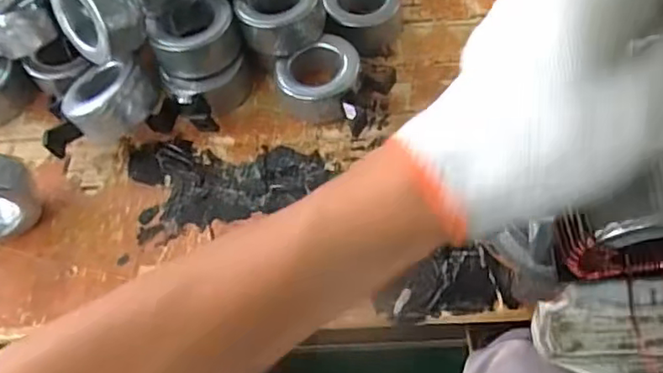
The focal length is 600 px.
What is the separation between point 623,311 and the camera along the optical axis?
0.263 m

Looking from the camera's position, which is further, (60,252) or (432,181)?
(60,252)

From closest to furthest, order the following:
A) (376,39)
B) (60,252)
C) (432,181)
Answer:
(432,181) → (60,252) → (376,39)

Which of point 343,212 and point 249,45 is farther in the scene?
point 249,45

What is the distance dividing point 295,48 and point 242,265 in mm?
296

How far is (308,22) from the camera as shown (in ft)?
1.558

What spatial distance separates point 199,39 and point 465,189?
0.323m

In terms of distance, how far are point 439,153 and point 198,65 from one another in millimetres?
311

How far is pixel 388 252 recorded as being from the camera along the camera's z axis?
22.4 cm

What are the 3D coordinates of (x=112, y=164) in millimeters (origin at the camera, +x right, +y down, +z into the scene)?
(-177, -18, 496)

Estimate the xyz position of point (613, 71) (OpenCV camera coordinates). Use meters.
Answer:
(0.096, -0.039, 0.196)

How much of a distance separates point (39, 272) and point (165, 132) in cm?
14.0

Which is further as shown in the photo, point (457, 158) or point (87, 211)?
point (87, 211)

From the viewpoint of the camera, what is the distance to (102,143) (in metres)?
0.508

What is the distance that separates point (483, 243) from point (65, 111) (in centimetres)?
33.8

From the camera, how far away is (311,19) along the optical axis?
1.560 ft

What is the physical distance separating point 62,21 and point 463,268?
35.4cm

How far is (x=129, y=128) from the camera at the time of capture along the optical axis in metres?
0.492

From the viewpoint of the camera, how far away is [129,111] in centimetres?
48.1

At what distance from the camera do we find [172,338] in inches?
8.33

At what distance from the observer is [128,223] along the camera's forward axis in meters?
0.468

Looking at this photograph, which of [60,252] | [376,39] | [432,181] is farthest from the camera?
[376,39]

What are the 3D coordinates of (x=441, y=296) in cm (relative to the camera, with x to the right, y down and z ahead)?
(7.6, 7.6, 40.9)
